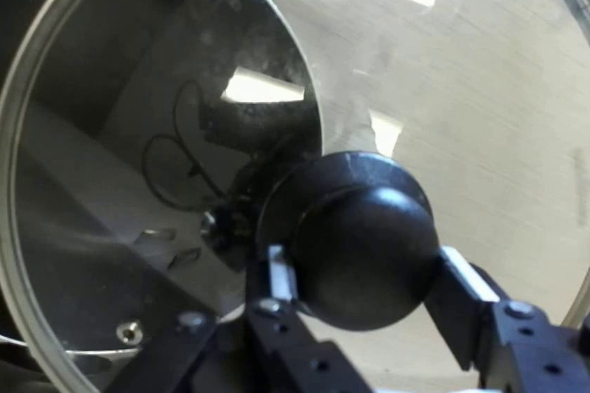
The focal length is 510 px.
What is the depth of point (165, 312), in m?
0.213
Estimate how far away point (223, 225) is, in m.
0.207
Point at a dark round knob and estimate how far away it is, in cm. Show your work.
Position in the image: (364, 241)
Opposite edges: (296, 272), (438, 243)
Size in the image = sqrt((438 - 296)**2 + (272 - 243)**2) = 145 px
Actual size ~ 4.3 cm
Distance = focal length * actual size / size in the image = 510 * 4.3 / 145 = 15.1 cm
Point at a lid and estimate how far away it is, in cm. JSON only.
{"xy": [200, 75], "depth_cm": 19.4}
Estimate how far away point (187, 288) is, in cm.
21.3
